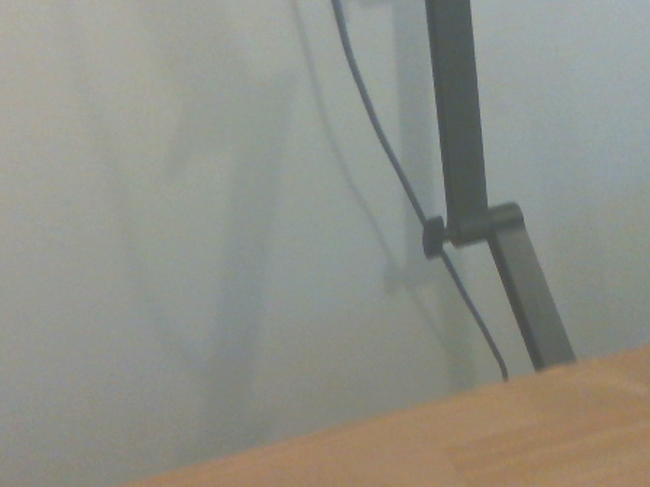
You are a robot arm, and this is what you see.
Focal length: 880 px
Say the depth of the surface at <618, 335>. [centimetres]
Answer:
102.9
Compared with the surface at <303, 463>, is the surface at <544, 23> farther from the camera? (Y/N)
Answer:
Y
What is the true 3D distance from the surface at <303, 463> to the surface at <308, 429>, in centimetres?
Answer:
45.2
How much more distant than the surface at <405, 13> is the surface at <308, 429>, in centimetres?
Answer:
20.3
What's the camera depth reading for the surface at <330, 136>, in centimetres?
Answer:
77.1
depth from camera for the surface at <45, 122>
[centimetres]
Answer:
68.3
